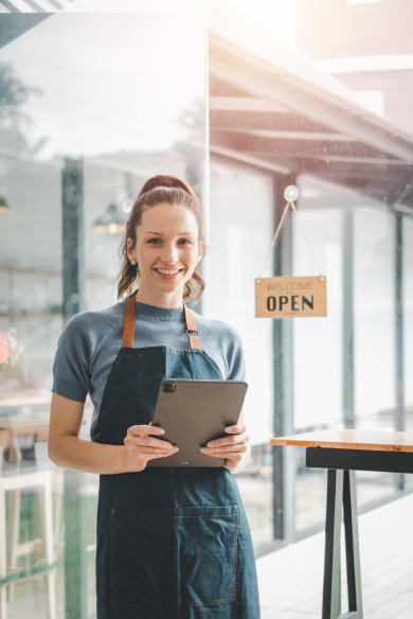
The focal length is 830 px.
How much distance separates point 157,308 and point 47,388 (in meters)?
1.39

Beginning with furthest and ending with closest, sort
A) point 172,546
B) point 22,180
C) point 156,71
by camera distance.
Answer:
point 156,71 → point 22,180 → point 172,546

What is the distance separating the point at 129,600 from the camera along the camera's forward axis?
163 cm

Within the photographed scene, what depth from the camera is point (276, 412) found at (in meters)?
3.93

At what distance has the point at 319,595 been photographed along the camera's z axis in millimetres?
3649

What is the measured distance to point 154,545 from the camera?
5.37ft

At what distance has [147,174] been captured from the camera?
3557mm

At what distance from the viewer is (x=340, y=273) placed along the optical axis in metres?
3.59

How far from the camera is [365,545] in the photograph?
352 cm

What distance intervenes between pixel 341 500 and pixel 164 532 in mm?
1459

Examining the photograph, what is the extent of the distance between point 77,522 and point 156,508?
162 centimetres

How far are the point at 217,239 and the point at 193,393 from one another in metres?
2.81

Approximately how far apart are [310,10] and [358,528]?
2.23 meters

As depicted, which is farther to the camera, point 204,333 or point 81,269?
point 81,269

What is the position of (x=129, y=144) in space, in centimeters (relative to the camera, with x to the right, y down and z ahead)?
(-32, -69, 345)

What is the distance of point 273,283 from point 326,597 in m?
1.41

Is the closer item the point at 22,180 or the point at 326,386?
the point at 22,180

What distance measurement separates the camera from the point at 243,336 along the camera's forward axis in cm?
399

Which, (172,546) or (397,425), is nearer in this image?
(172,546)

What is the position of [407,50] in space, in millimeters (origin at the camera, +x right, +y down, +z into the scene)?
(831, -1072, 3415)

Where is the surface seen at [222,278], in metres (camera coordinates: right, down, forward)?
(0.08, -0.16, 4.15)

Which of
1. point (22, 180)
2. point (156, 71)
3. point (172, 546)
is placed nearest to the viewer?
point (172, 546)

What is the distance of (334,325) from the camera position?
359cm
